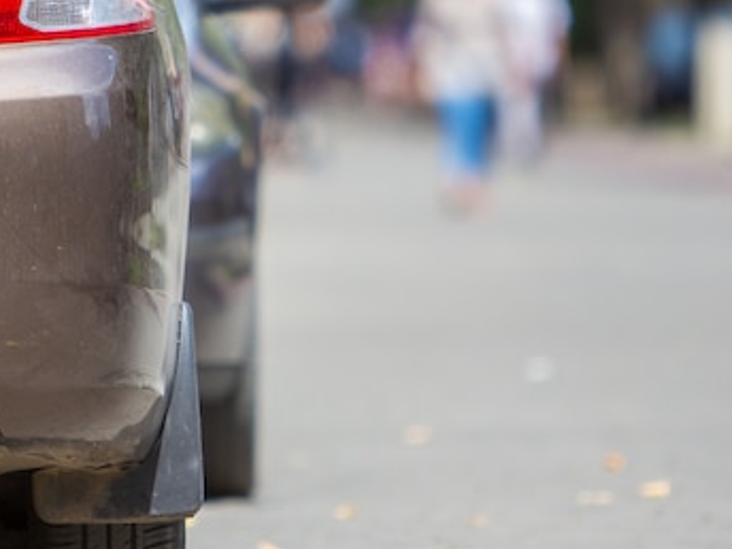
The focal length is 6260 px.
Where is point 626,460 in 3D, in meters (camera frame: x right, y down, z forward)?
(0.71, 0.51, 16.98)

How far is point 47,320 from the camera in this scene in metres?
9.16

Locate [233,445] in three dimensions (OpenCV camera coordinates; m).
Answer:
(-0.32, 0.42, 15.27)

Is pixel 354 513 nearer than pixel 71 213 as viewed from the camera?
No

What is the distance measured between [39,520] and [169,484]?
0.47m

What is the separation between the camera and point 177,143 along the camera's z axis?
9736mm

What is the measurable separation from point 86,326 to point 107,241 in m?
0.13

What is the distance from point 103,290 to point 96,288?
0.02 meters

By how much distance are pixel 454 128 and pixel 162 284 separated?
35.5m

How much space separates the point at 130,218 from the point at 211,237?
5.04m

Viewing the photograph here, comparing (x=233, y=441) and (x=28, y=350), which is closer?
(x=28, y=350)

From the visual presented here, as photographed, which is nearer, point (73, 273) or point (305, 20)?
point (73, 273)

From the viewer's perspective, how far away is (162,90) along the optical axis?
375 inches

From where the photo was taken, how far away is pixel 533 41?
6020cm

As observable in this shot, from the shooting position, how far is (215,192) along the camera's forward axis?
47.4 ft

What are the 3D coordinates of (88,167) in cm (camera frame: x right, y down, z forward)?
(-41, -16, 918)

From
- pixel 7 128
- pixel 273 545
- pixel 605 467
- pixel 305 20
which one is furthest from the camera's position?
pixel 305 20

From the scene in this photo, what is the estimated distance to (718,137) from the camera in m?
76.1

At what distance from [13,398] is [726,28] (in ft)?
219

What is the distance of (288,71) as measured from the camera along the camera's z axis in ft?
209

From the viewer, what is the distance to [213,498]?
15.5 m

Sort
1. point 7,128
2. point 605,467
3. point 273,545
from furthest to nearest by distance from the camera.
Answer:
point 605,467
point 273,545
point 7,128

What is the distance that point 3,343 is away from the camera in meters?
9.13
